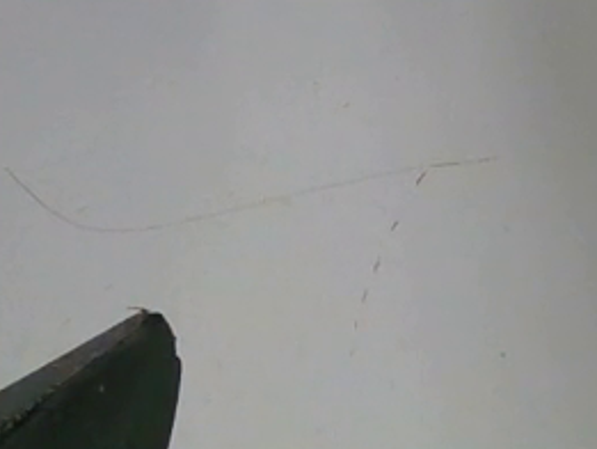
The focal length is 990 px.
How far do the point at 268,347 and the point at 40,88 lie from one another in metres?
0.122

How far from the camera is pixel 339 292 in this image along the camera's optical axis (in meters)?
0.334

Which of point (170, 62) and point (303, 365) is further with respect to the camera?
point (170, 62)

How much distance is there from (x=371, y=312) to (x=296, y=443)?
4.9 cm

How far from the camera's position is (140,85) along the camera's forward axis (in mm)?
359

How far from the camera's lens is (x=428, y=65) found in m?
0.355

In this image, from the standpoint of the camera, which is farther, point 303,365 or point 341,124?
point 341,124

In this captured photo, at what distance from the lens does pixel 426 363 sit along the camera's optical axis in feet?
1.067

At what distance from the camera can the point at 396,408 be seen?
0.322 metres

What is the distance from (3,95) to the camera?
0.361 meters

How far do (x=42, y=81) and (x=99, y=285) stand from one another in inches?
3.02

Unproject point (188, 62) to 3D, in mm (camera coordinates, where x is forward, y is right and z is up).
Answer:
(360, -37, 57)

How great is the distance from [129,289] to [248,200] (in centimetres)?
4.9

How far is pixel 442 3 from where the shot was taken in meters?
0.362

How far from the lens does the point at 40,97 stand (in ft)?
1.181

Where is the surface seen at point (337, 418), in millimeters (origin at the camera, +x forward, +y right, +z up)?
(322, 14, -63)

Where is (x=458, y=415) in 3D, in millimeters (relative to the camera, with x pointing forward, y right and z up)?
(320, 53, -63)

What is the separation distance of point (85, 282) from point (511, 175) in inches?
5.84

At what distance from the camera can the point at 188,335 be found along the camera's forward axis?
1.093 ft

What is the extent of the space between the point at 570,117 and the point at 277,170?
0.349 feet
